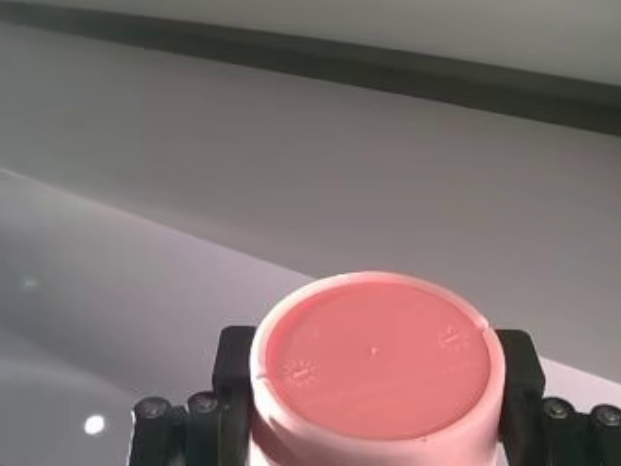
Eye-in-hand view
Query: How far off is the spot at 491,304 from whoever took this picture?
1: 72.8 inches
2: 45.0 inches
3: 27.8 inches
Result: 3
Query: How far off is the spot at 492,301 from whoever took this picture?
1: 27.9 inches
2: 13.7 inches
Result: 1
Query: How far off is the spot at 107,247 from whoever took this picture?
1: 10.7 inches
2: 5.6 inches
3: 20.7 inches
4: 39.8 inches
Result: 4
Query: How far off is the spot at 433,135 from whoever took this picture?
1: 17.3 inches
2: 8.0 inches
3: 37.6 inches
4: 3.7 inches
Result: 3
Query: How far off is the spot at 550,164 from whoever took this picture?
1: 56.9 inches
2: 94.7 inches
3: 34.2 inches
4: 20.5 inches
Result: 3
